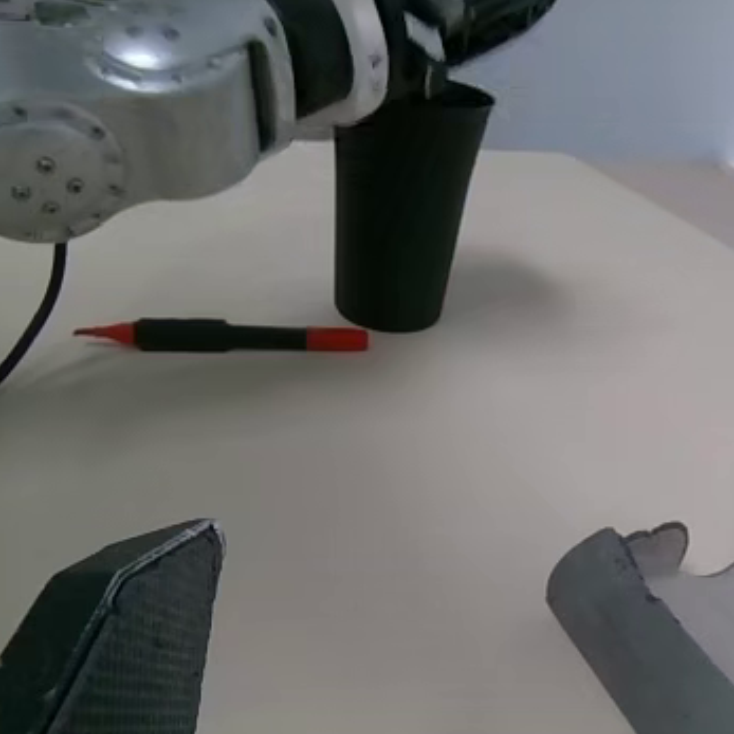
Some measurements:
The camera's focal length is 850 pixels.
(1) Grasp planning: width of the black cup? (in centimetres)
Solution: 6.5
(2) Estimate the camera's range to the red cap. (in centimetres)
Solution: 41.6
(3) What's the span of the black cup along its longest direction? (in centimetres)
Solution: 11.5
(4) I'd like the distance from the camera to the black cup. (in centimetres)
Solution: 39.3
(5) how far is the red cap from the black cup in real life
(in centimetres)
Solution: 7.9
